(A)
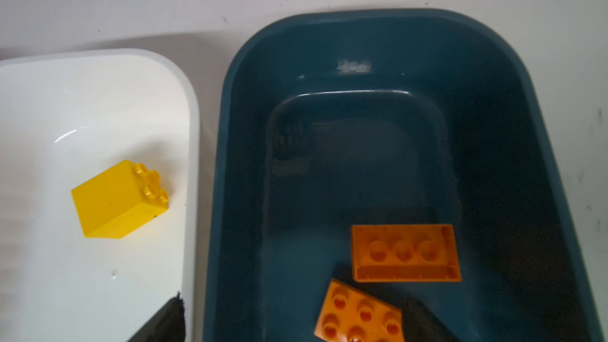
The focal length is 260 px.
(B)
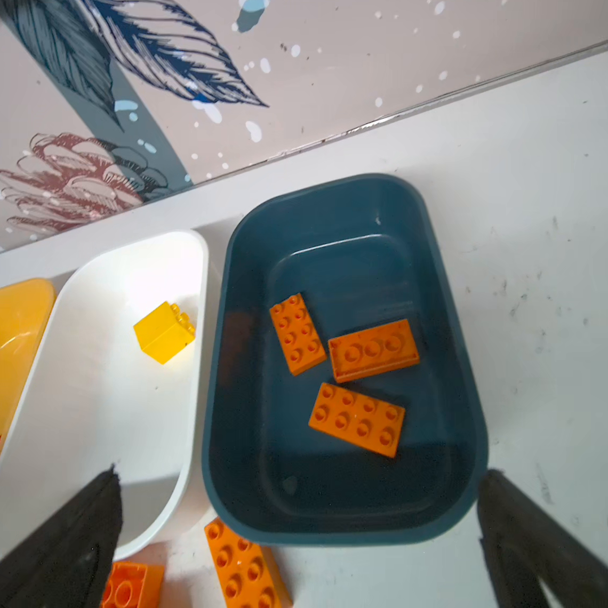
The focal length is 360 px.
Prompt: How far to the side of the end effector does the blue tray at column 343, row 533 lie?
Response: Right 2 centimeters.

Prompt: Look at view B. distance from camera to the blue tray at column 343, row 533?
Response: 18 centimeters.

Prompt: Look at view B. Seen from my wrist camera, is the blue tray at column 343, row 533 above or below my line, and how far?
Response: Down 10 centimeters.

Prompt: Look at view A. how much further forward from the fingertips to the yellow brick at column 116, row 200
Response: 7 centimeters.

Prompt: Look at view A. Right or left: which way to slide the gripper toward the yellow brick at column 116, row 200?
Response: Left.

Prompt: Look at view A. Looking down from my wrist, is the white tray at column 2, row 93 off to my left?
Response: Yes.

